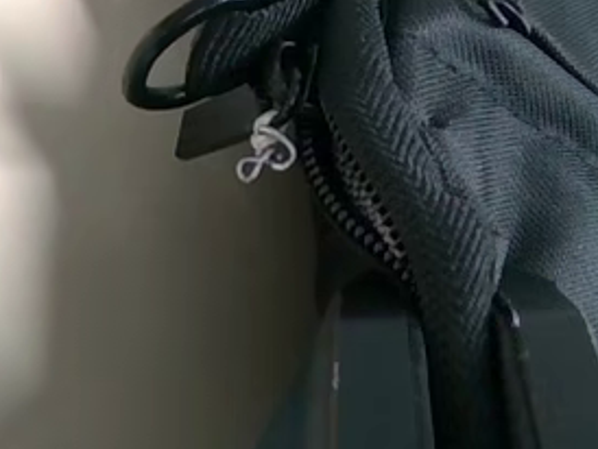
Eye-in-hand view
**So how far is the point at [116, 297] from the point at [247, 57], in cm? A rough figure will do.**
4 cm.

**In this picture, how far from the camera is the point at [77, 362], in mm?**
109 mm.

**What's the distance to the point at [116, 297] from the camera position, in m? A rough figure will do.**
0.12 m.

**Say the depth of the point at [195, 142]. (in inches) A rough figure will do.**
4 in.

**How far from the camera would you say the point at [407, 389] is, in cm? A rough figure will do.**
7 cm.

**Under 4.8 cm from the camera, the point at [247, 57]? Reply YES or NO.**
NO.

